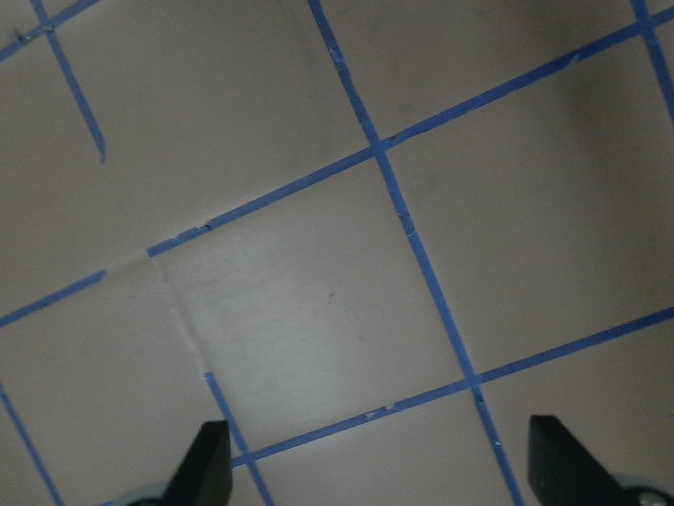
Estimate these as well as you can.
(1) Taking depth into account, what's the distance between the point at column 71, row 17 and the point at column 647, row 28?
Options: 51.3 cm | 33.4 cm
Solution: 51.3 cm
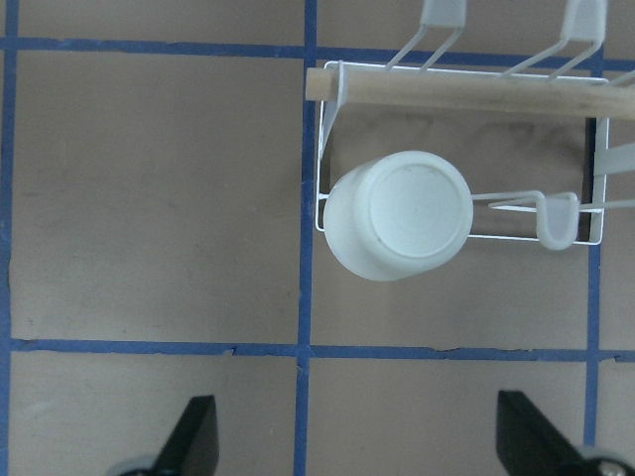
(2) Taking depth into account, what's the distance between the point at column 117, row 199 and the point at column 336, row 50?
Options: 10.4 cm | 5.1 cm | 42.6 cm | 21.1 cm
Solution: 21.1 cm
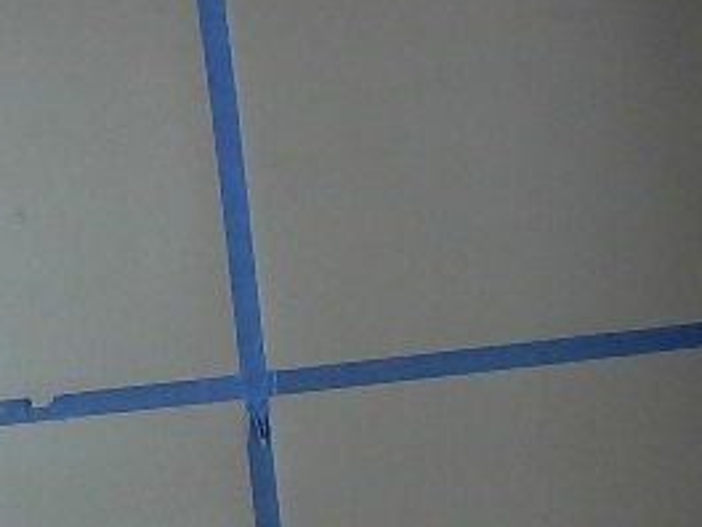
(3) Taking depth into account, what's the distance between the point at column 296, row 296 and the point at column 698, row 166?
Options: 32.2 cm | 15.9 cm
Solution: 15.9 cm
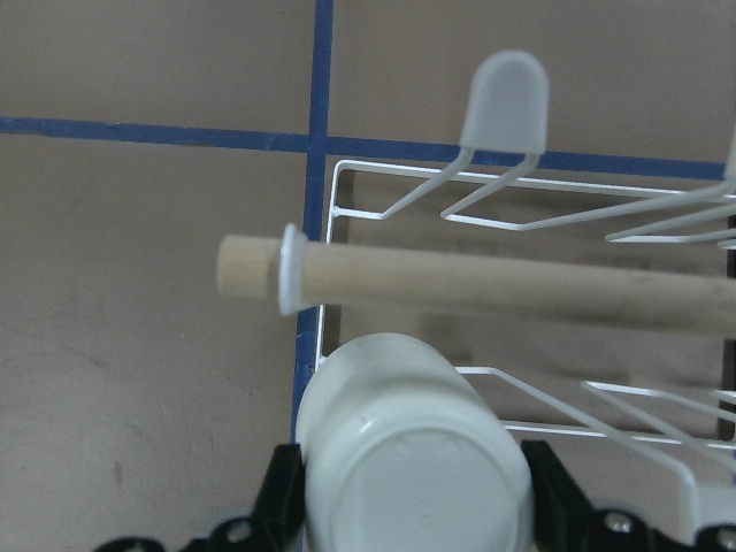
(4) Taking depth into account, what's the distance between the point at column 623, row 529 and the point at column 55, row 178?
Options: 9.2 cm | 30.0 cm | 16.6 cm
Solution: 30.0 cm
